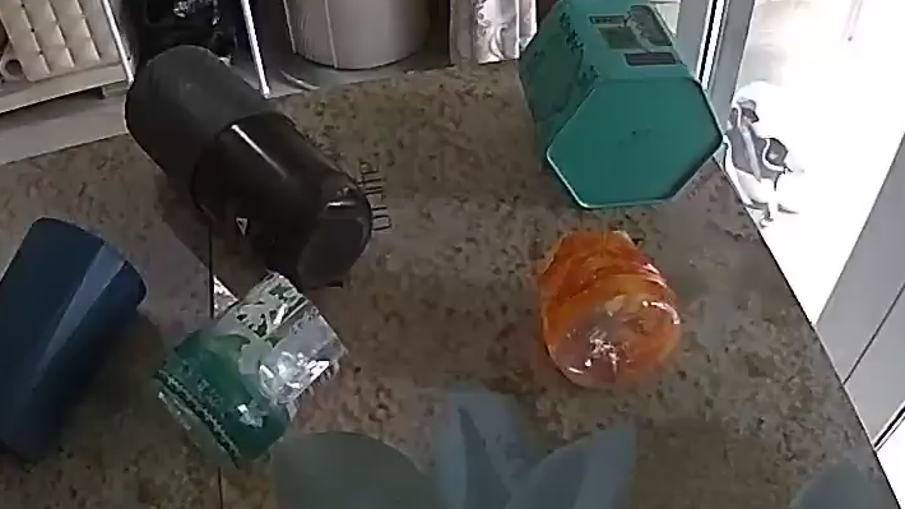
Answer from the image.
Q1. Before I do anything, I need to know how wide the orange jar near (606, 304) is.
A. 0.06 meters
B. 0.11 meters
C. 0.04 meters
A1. A

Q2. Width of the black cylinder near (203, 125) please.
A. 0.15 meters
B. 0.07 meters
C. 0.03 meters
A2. B

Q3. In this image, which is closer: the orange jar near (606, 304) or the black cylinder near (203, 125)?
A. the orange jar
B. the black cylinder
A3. A

